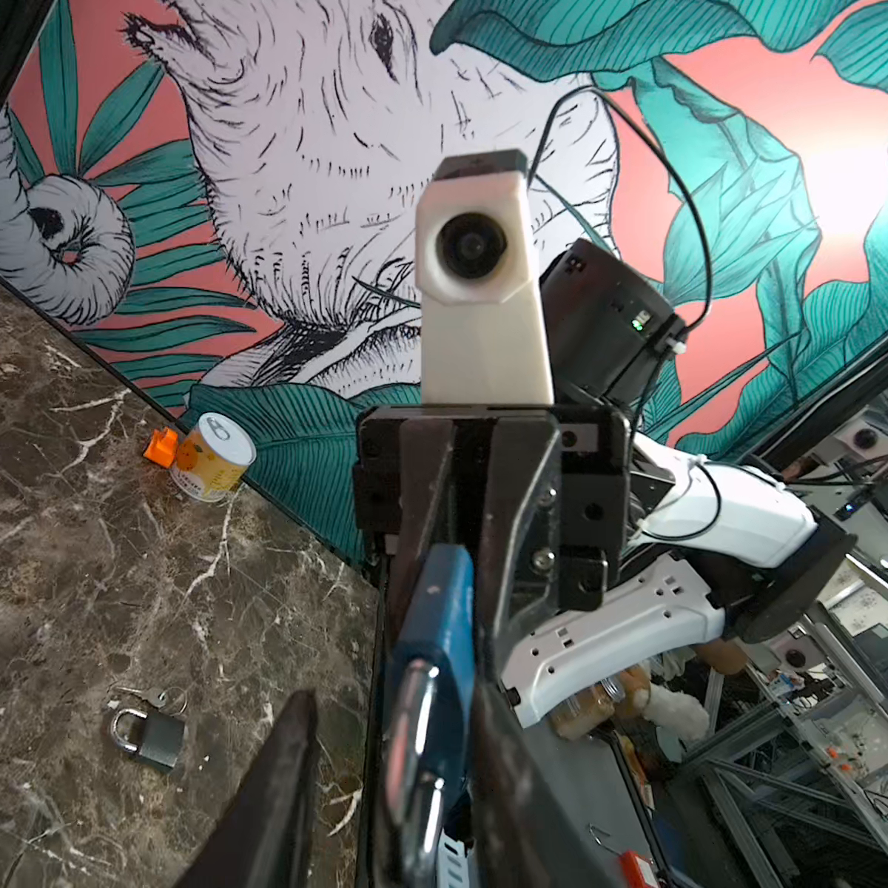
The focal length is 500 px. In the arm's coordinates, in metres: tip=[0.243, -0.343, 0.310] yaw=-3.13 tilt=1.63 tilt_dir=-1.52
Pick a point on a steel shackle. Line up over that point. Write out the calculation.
Steel shackle: pixel (411, 738)
Going straight down, the gripper lands: below the image
Offset right in the image ≈ 0.001 m
Offset up in the image ≈ -0.008 m, ignoring height (the point only appears above the landing spot because of the viewpoint)
Image right, in the arm's axes = (cos(yaw), sin(yaw)) = (cos(-3.13), sin(-3.13)) = (-1.000, -0.012)
Image up, in the arm's axes = (-sin(yaw), cos(yaw)) = (0.012, -1.000)
Move = offset right × image right + offset up × image up = 0.001 × (-1.000, -0.012) + (-0.008) × (0.012, -1.000) = (-0.001, 0.008) m
New position = tip + move = (0.243, -0.343) + (-0.001, 0.008) = (0.242, -0.335) m
Distance to move = √((-0.001)² + 0.008²) = 0.008 m
Lined up already (within 0.02 m)? 0.008 < 0.02, so yes
